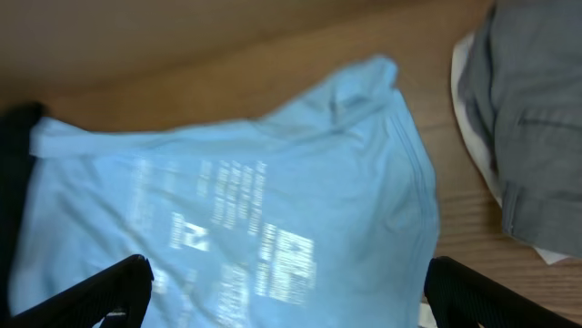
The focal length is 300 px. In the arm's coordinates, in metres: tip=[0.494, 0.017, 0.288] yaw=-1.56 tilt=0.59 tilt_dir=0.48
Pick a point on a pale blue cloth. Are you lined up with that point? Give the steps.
Pale blue cloth: pixel (274, 209)
Going straight down, the gripper lands at: (358, 210)
Offset right in the picture ≈ -0.116 m
Offset up in the picture ≈ -0.001 m
Picture right, in the arm's axes = (cos(yaw), sin(yaw)) = (cos(-1.56), sin(-1.56)) = (0.011, -1.000)
Picture up, in the arm's axes = (-sin(yaw), cos(yaw)) = (1.000, 0.011)
Move = offset right × picture right + offset up × picture up = -0.116 × (0.011, -1.000) + (-0.001) × (1.000, 0.011) = (-0.002, 0.116) m
Target = tip + move = (0.494, 0.017) + (-0.002, 0.116) = (0.492, 0.133) m
Distance to move = √((-0.002)² + 0.116²) = 0.116 m
Lined up (within 0.02 m)? 0.116 ≥ 0.02, so no
